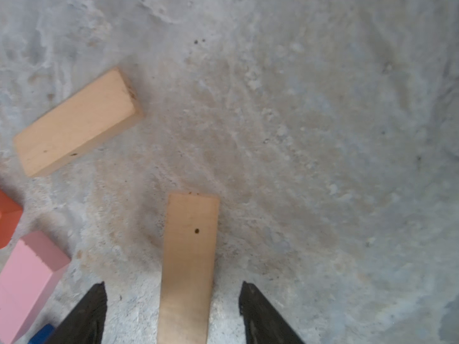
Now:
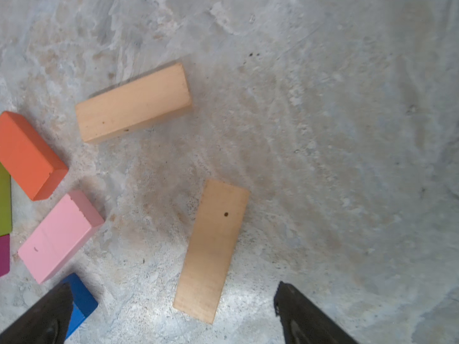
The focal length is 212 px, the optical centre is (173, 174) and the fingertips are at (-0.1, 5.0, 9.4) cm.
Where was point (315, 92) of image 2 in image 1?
[274, 69]
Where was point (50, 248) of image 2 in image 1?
[13, 304]
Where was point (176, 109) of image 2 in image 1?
[121, 120]
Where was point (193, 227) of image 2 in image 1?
[164, 251]
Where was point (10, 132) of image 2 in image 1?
out of view
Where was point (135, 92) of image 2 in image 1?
[74, 110]
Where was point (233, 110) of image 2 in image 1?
[188, 108]
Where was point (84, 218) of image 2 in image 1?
[43, 264]
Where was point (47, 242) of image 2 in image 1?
[8, 298]
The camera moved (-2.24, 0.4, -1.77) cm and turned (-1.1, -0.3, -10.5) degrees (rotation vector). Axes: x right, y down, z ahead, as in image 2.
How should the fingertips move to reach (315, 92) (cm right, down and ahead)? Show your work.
Same point in image 1: (274, 69)
Lens distortion: small, but non-square pixels can throw off triangulation
Estimated depth ≈ 11.9 cm
Right of the camera ≈ 8.0 cm
Down from the camera ≈ -4.4 cm
From the fingertips = (right, down, depth) − fingertips = (8.0, -4.4, 11.9) − (-0.1, 5.0, 9.4) = (8.1, -9.4, 2.5) cm
Between the fingers? no
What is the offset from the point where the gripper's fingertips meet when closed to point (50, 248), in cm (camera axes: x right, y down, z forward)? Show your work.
Same point in image 1: (13, 304)
Lens distortion: small
Without the rotation = (13, 304) rotated by (1.1, 0.3, 10.5) degrees = (-4, 267)
Disparity in x = -4 − 50 = -54 px
Pixels from centre = -4 − 173 = -177 px
Depth = (focal length × move right − pixels from centre × move ahead) / disparity = (212 × (-2.24) − (-177) × (-1.77)) / (-54) = (-474.88 − 313.29) / (-54) = -788.17 / (-54) = 14.6 cm
Right of the camera ≈ -8.4 cm
Down from the camera ≈ 4.7 cm
From the fingertips = (right, down, depth) − fingertips = (-8.4, 4.7, 14.6) − (-0.1, 5.0, 9.4) = (-8.3, -0.3, 5.2) cm
Between the fingers? no
